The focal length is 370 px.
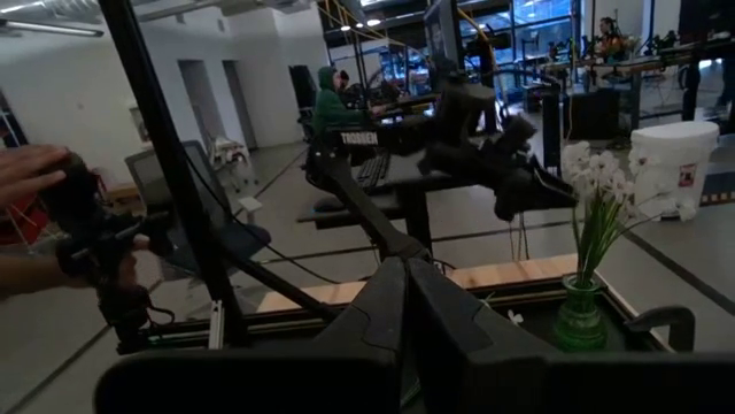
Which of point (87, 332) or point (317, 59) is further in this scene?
point (317, 59)

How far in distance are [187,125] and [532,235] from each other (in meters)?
4.741

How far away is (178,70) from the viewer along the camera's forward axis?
203.08 inches

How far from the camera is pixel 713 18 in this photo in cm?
346.4

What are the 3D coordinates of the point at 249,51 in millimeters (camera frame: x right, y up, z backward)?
(-1796, 2344, -5516)

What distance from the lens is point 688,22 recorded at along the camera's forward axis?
354.6 cm

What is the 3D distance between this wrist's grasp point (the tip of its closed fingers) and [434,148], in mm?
442

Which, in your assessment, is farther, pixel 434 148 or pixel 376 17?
pixel 376 17

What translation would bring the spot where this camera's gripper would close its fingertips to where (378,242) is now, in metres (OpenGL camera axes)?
(0.004, -0.045, -0.611)

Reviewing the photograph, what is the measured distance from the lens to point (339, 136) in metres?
0.694

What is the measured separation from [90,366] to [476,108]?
2.765 meters

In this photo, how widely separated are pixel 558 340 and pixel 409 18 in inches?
191.43

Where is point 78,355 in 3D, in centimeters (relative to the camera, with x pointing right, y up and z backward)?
(-187.7, -94.1, -237.4)

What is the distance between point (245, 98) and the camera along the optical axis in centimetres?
572.6

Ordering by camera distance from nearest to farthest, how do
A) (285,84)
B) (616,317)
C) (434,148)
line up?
(434,148)
(616,317)
(285,84)

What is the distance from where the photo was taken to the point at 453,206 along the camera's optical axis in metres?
3.537

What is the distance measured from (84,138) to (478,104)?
18.698 ft

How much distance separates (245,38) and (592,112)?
4766mm

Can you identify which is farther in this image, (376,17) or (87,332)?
(376,17)

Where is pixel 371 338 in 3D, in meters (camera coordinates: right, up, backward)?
(0.000, -0.021, -0.060)

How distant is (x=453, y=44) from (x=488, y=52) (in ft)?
1.302

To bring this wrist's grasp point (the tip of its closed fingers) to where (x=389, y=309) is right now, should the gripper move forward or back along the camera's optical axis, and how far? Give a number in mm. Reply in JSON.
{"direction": "back", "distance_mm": 38}

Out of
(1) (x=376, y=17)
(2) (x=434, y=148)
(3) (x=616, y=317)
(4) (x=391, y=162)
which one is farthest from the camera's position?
(1) (x=376, y=17)

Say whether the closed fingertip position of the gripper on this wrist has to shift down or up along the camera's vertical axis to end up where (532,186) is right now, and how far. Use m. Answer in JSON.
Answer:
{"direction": "up", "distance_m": 0.048}

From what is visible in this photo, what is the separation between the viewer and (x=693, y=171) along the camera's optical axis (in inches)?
96.65

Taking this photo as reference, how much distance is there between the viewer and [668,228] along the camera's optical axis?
8.240 ft

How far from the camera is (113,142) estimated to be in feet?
15.577
